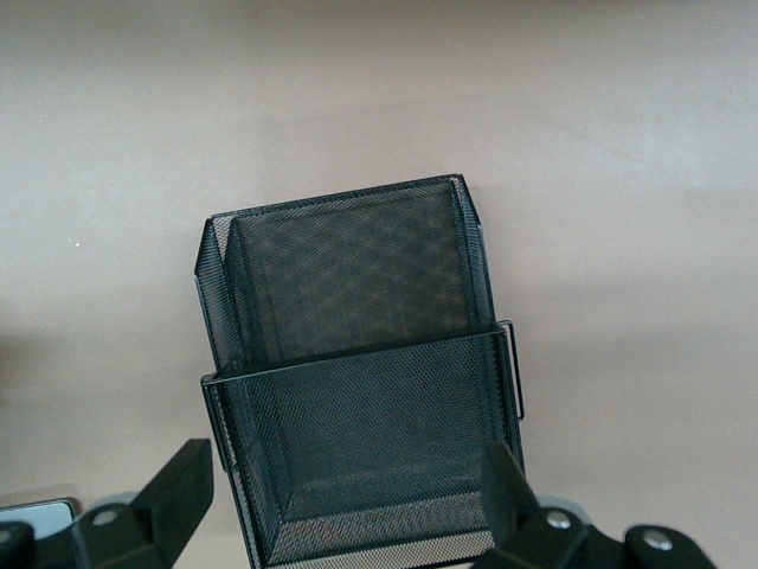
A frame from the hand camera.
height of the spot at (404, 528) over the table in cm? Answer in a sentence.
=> Relative to the table, the height of the spot at (404, 528) is 10.7 cm.
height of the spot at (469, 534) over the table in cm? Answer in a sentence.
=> Measured up from the table, the spot at (469, 534) is at 12.7 cm.
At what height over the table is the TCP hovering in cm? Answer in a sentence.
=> To bring its tips level with the table, the hand must descend 35.1 cm.
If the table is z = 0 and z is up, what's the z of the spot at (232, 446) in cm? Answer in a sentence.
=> Measured up from the table, the spot at (232, 446) is at 13.7 cm.
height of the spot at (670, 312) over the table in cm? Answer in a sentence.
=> Relative to the table, the height of the spot at (670, 312) is 0.0 cm.
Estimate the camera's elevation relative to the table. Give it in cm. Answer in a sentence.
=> The lens's height over the table is 50.6 cm.
